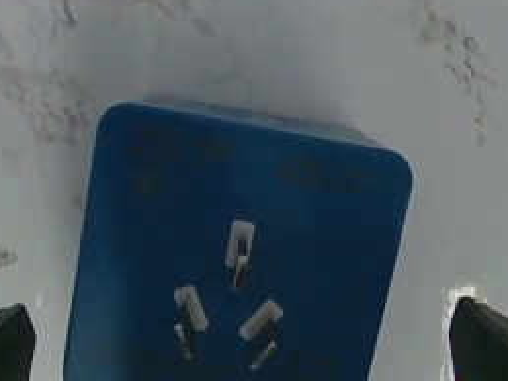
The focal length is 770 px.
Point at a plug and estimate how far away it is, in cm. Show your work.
Location: (243, 235)
Edge pixels: (82, 241), (385, 293)
Size in the image = sqrt((385 - 82)^2 + (293 - 241)^2) = 307 px
Real size: about 5.8 cm
Distance = focal length * real size / size in the image = 770 * 5.8 / 307 = 14.5 cm
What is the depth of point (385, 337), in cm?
20.9
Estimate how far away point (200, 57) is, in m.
0.198
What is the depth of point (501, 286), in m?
0.208
